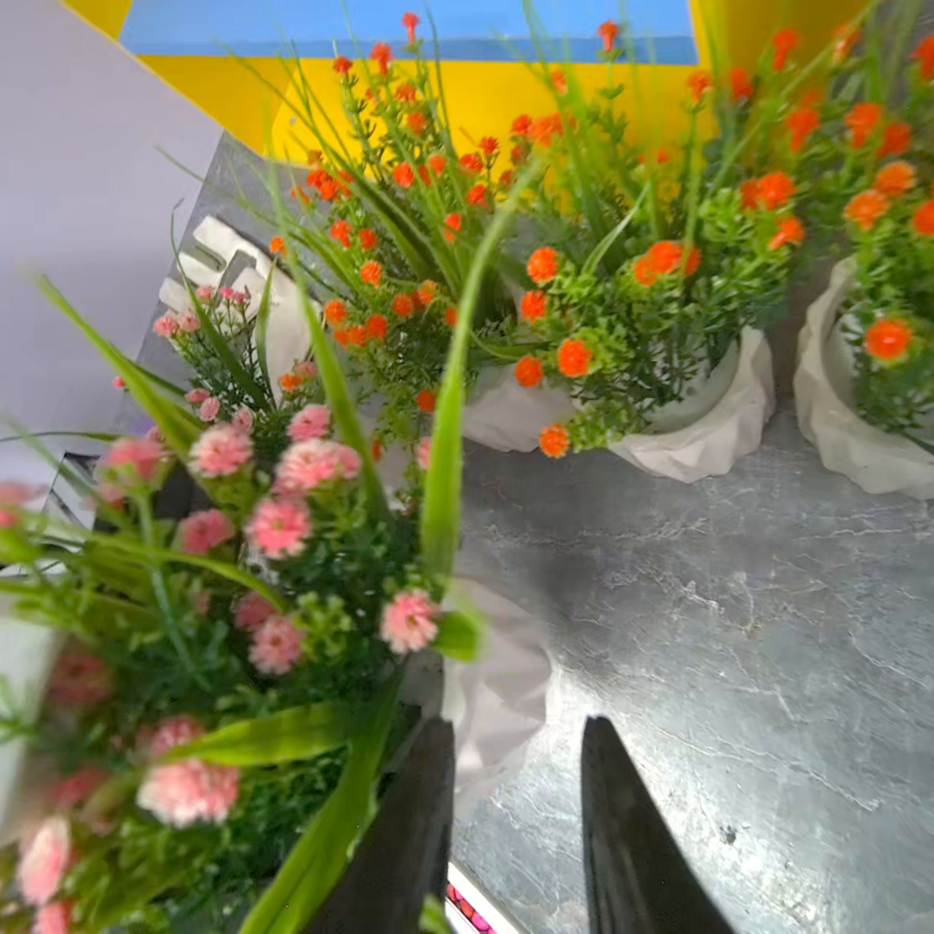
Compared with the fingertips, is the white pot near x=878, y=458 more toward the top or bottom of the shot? top
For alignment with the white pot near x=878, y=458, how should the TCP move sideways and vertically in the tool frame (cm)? right by 13.4 cm, then up by 0.0 cm
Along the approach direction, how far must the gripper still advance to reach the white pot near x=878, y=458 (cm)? 11.1 cm
